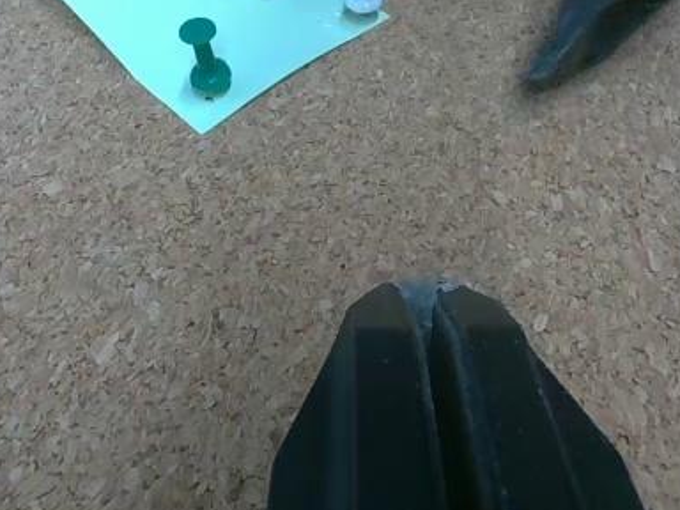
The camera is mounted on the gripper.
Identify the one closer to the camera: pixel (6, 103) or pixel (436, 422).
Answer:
The nearer one is pixel (436, 422).
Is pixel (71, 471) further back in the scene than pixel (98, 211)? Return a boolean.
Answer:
false
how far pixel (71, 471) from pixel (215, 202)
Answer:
It's about 48 mm.
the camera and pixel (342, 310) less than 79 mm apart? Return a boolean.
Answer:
false
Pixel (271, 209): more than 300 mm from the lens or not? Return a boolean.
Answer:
false
